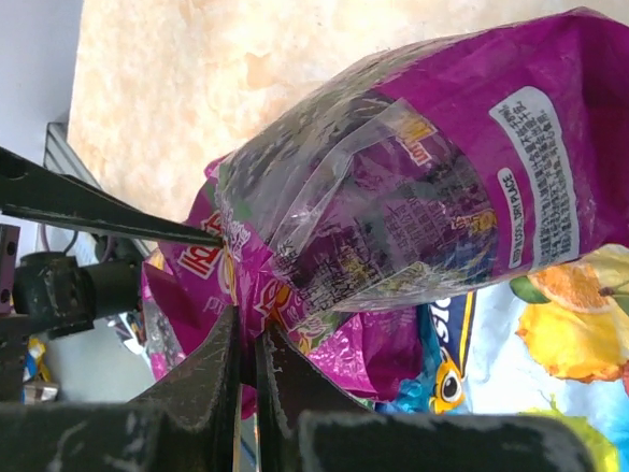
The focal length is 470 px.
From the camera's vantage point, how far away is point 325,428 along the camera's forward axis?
0.033 meters

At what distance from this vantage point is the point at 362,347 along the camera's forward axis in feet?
0.818

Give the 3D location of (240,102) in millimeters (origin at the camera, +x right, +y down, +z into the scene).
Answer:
(-61, -109, 378)

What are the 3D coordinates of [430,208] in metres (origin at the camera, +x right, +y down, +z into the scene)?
(0.030, -0.007, 0.126)

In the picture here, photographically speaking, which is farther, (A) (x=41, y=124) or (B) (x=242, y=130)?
(A) (x=41, y=124)

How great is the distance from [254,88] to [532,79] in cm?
26.2

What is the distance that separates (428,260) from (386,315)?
0.131 m

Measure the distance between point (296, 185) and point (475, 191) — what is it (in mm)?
48

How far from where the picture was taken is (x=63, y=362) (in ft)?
2.460

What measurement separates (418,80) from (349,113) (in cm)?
2.1

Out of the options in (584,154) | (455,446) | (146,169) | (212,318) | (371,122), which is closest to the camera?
(455,446)

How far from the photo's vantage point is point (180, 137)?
440 mm

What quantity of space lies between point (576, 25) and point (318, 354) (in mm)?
190

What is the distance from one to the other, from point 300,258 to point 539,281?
12.7 cm

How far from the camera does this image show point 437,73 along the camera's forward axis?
0.132m

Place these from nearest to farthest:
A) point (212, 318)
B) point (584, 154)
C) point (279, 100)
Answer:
point (584, 154)
point (212, 318)
point (279, 100)

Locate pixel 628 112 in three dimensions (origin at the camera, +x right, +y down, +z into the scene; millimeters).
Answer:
(94, -37, 151)

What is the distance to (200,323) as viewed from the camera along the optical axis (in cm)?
18.1

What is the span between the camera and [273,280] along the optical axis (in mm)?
118

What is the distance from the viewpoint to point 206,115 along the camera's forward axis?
40.8cm

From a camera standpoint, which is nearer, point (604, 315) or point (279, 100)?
point (604, 315)

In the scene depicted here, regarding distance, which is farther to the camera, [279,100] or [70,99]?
[70,99]

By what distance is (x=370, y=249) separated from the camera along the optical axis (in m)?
0.124
